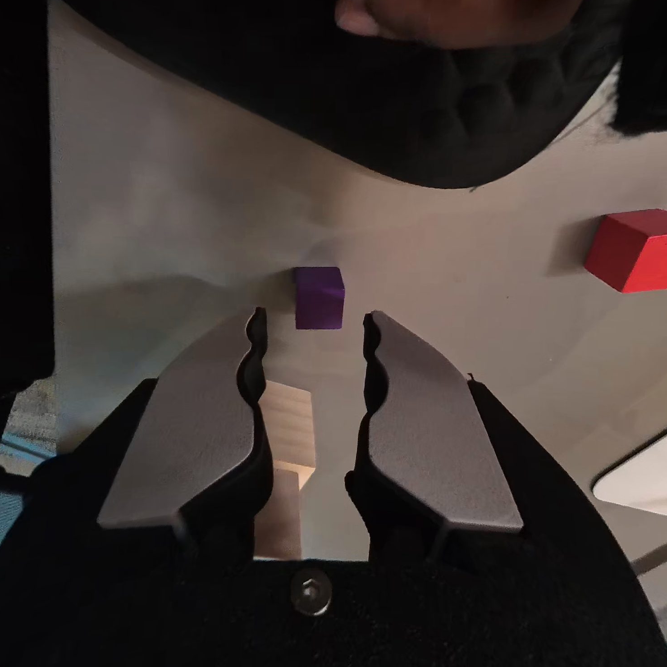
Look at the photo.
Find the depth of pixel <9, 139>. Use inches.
4.8
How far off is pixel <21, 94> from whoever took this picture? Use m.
0.116
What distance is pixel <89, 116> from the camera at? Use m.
0.121
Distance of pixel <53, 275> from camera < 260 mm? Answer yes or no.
yes
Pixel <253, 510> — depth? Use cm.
7.4
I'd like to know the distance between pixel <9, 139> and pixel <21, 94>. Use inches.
0.6
